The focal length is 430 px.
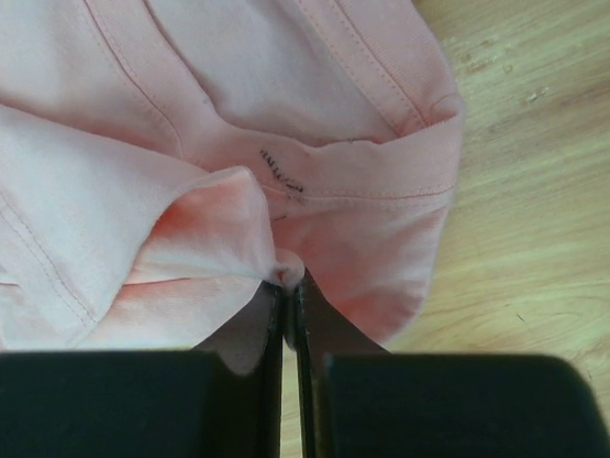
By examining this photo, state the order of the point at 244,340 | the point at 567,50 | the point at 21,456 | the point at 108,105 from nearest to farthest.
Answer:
the point at 21,456 → the point at 244,340 → the point at 567,50 → the point at 108,105

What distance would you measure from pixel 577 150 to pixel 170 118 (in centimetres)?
13.9

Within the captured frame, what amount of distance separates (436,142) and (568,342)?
0.10 metres

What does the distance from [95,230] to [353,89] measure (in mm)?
108

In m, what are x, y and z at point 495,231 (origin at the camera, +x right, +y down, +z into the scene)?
(0.069, 0.001, 0.157)

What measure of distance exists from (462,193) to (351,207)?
0.04 m

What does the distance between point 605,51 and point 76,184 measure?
7.06 inches

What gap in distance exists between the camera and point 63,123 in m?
0.16

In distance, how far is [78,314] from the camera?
180mm

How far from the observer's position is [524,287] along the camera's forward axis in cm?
16.5

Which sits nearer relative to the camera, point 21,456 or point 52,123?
point 21,456

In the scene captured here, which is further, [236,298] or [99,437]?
[236,298]

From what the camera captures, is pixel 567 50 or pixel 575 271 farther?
pixel 575 271

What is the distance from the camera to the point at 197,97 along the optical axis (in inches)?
5.83

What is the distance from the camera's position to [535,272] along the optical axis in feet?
0.53

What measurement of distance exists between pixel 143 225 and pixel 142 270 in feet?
0.08

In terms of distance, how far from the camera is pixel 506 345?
0.583ft

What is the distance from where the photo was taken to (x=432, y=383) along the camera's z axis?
3.3 cm

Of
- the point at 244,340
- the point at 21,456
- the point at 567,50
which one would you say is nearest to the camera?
the point at 21,456

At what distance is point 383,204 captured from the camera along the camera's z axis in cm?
14.9

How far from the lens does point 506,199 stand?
5.94 inches

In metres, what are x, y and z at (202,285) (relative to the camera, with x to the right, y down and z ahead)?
(-0.041, 0.023, 0.171)

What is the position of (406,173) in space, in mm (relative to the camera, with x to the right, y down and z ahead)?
(34, -19, 143)
